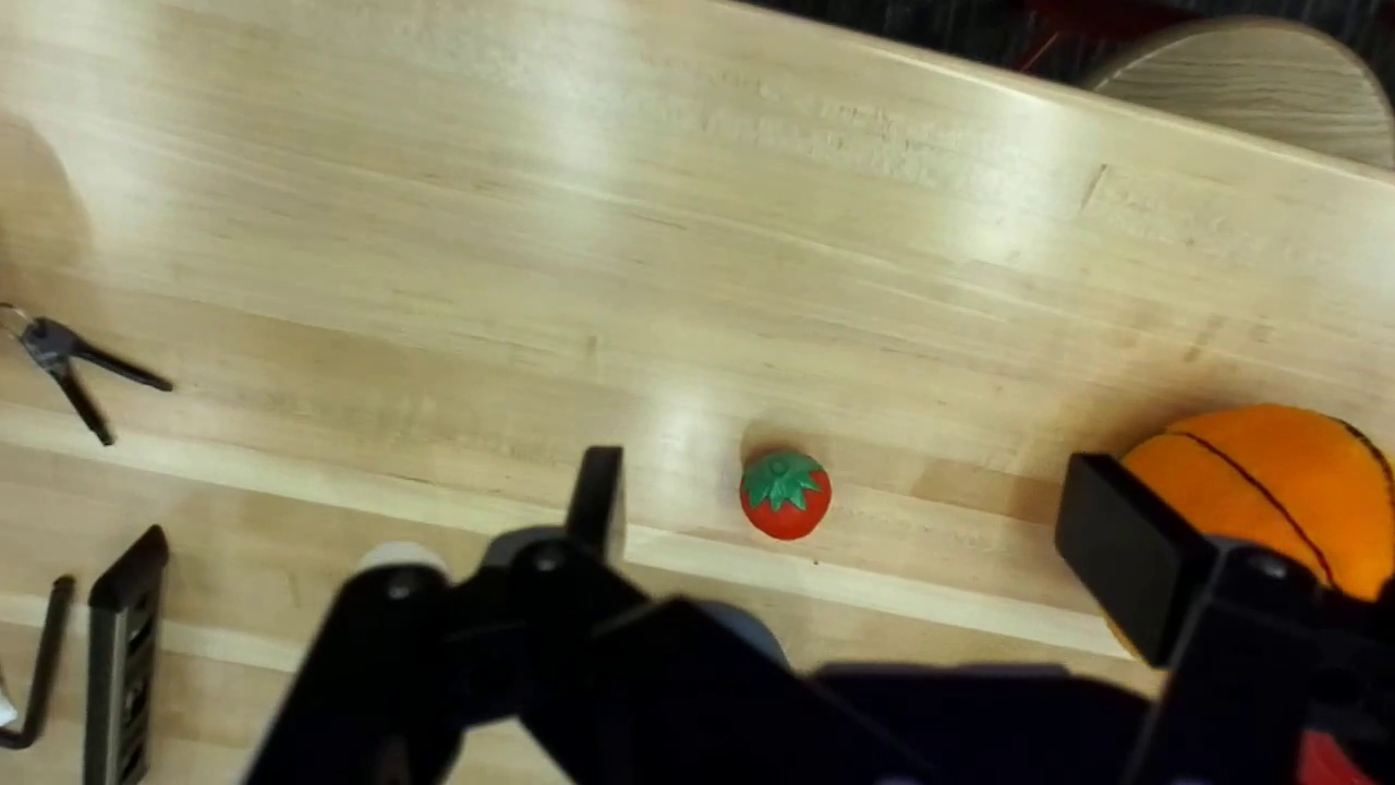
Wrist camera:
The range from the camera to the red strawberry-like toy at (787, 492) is 38 centimetres.
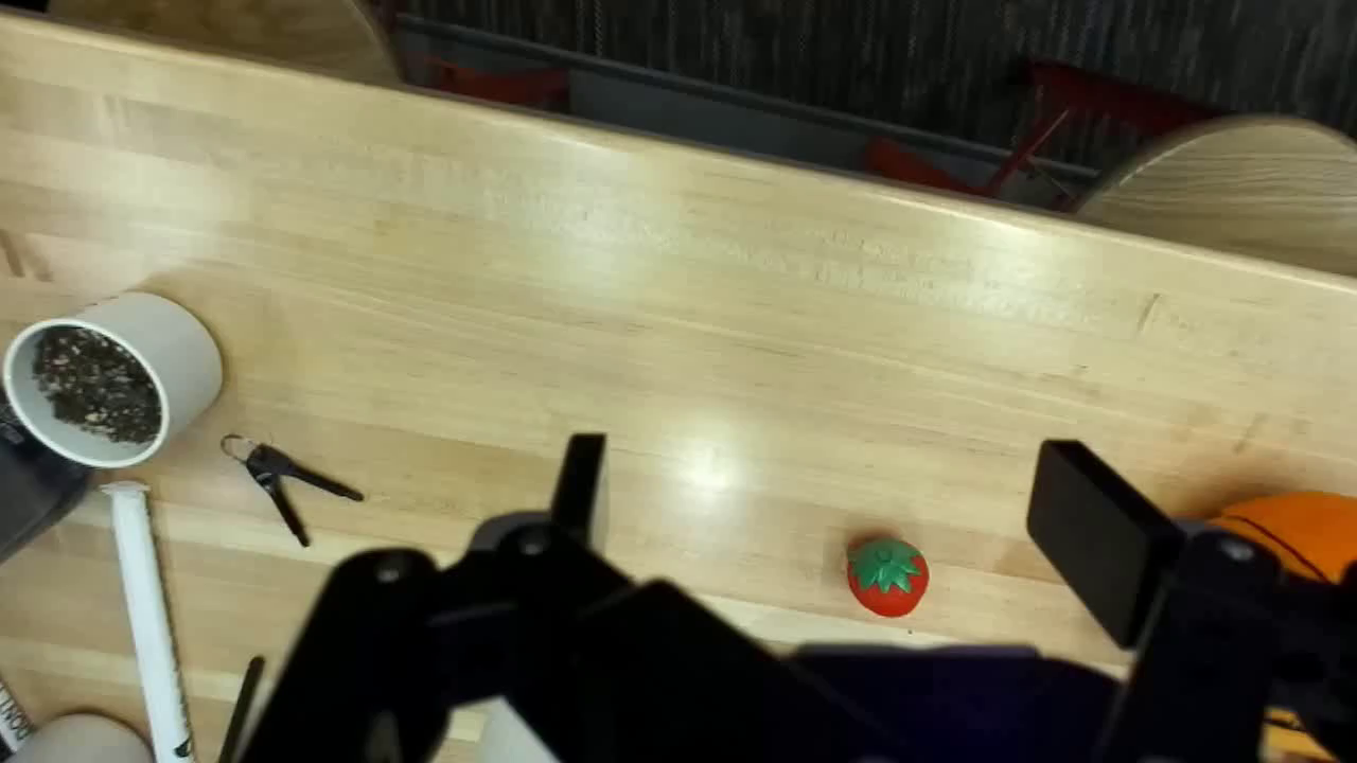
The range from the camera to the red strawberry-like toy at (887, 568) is 43 centimetres.
